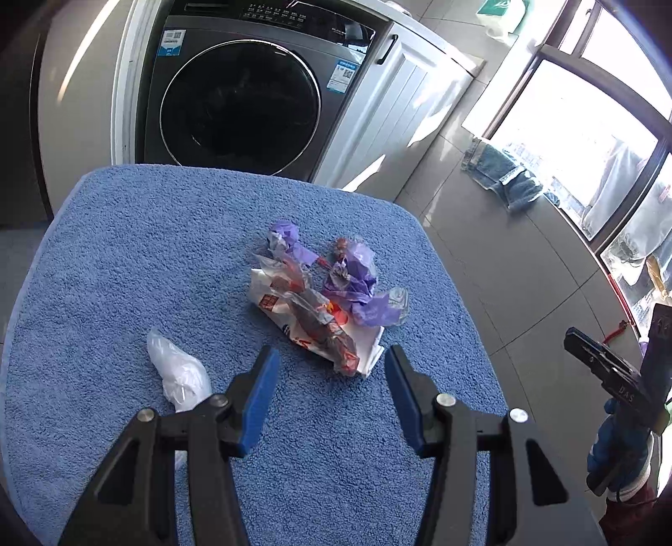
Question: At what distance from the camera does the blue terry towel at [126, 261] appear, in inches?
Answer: 7.7

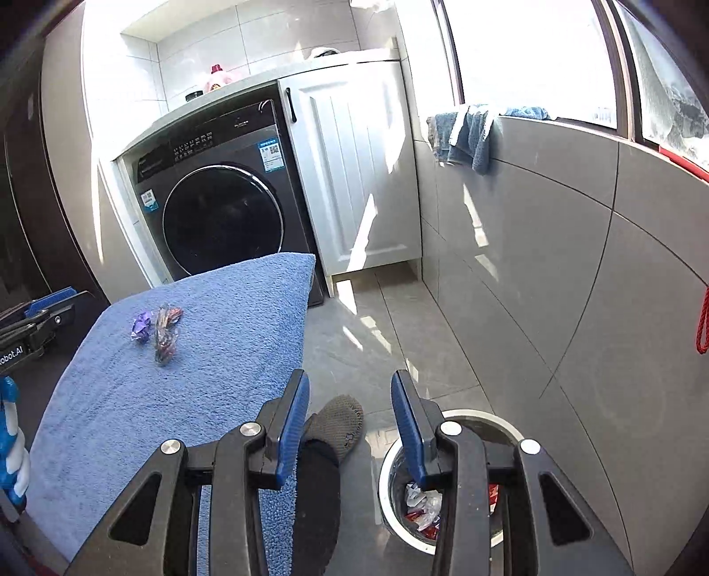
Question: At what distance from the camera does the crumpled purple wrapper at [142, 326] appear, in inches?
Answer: 14.2

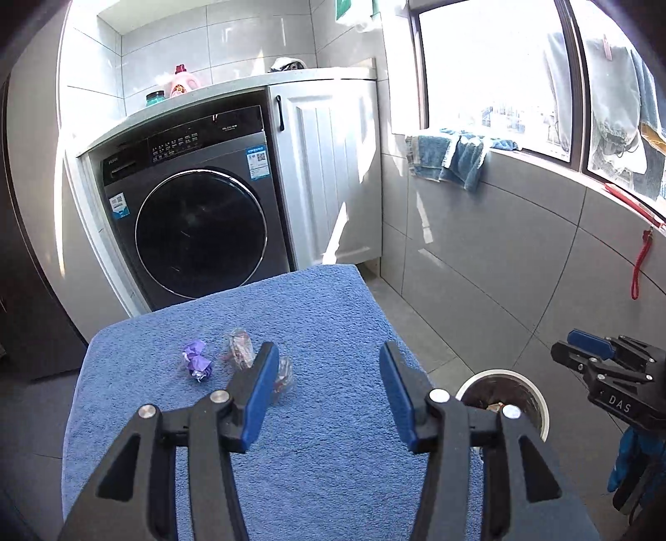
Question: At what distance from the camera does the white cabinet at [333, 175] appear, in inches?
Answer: 35.3

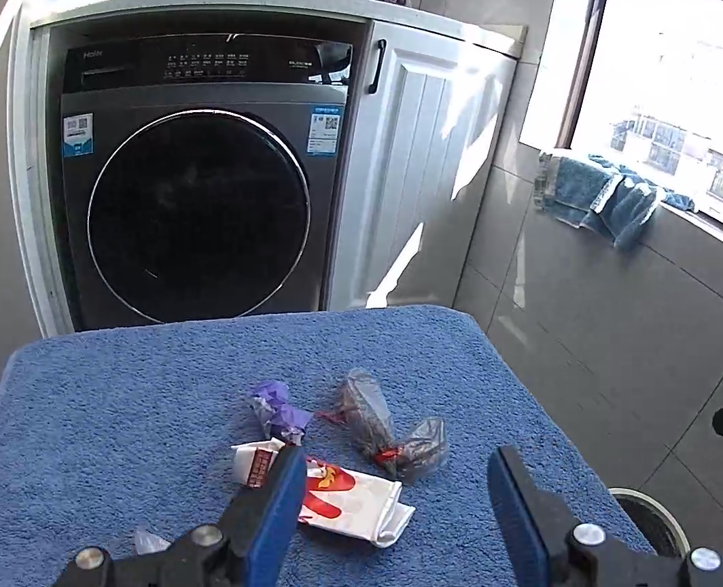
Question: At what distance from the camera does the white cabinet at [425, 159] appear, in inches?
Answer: 38.8

